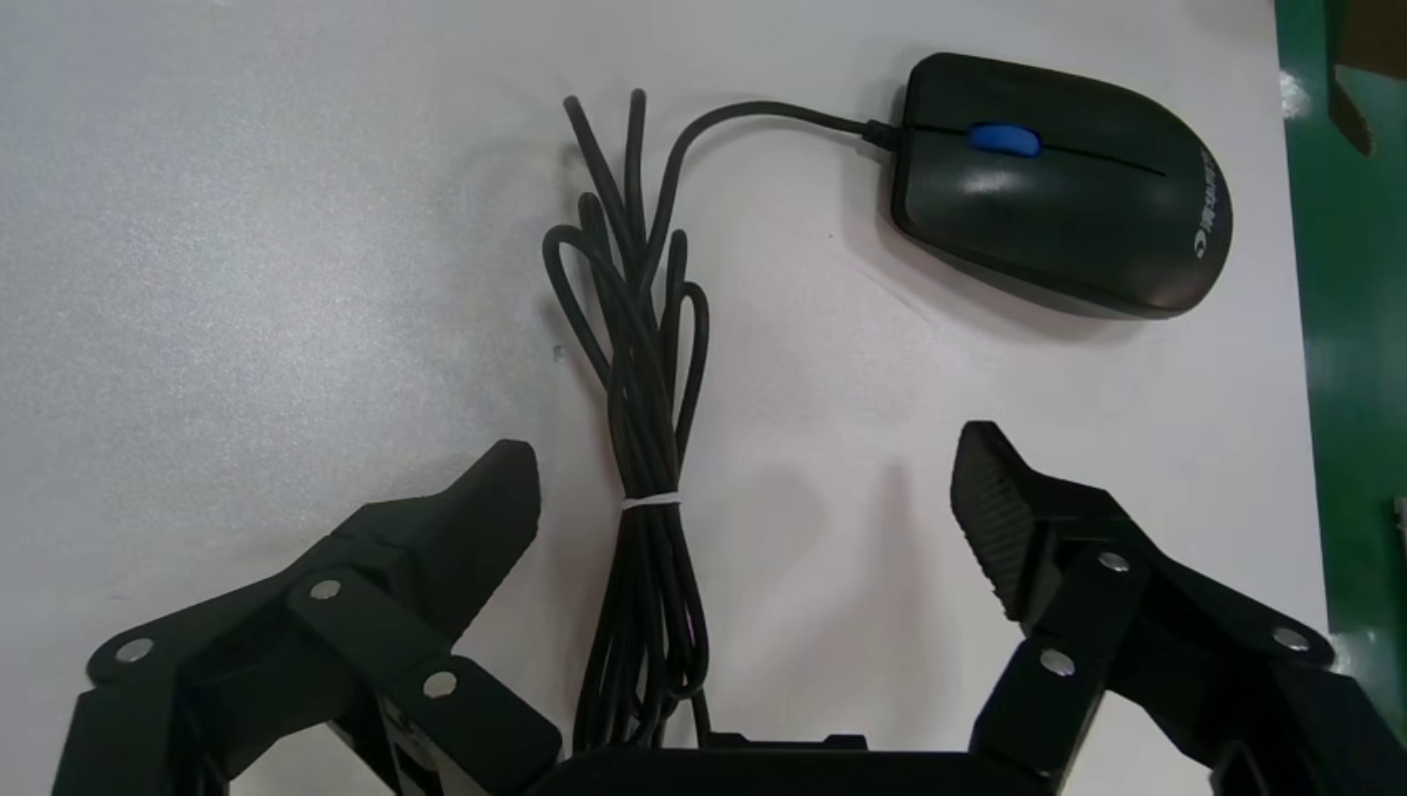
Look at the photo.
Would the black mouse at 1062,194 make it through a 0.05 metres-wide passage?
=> nope
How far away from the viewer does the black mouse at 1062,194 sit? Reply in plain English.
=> From the lens, the black mouse at 1062,194 is about 194 millimetres away.
